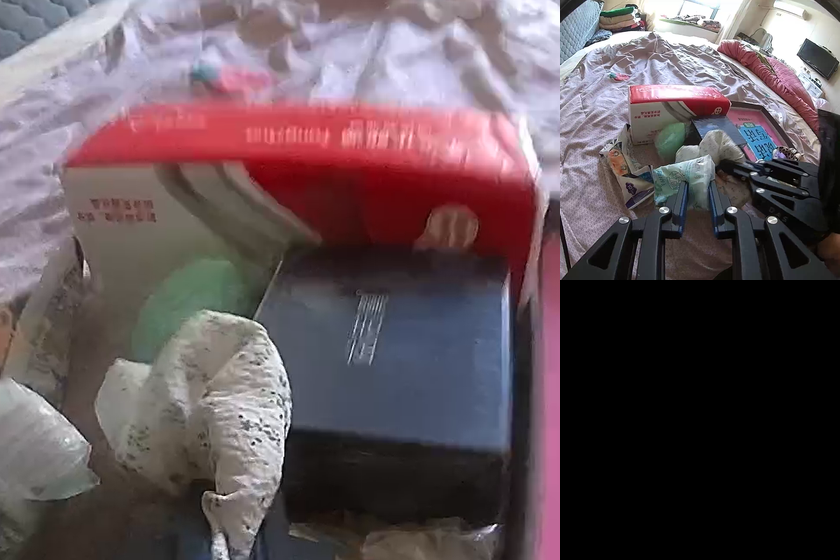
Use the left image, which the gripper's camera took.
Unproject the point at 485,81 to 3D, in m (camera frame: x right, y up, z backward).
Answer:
(0.161, 0.160, -0.384)

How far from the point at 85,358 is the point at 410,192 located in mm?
147

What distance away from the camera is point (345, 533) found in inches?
4.77

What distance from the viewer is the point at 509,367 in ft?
0.416

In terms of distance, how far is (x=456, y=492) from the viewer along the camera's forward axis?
4.59 inches

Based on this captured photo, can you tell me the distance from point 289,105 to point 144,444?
0.147m

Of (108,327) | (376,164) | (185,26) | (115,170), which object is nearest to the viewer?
(376,164)

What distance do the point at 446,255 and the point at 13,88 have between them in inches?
21.49

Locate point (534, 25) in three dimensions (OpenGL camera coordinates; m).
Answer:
(0.274, 0.282, -0.492)

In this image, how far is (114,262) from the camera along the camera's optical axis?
213mm

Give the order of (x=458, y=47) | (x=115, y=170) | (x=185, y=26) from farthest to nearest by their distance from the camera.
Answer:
1. (x=185, y=26)
2. (x=458, y=47)
3. (x=115, y=170)

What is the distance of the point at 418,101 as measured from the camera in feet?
1.206

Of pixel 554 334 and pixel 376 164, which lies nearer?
pixel 376 164

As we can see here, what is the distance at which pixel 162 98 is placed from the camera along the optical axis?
421 mm

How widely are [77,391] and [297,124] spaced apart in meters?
0.138

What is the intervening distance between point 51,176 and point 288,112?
222 millimetres

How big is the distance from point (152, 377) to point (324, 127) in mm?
112

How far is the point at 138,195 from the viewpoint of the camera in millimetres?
193

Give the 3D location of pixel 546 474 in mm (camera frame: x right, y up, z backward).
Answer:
(90, -61, -155)

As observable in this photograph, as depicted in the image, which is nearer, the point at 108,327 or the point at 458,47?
the point at 108,327

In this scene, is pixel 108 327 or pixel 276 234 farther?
pixel 108 327

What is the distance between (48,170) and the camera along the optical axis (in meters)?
0.364

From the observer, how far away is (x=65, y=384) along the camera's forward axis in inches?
8.14
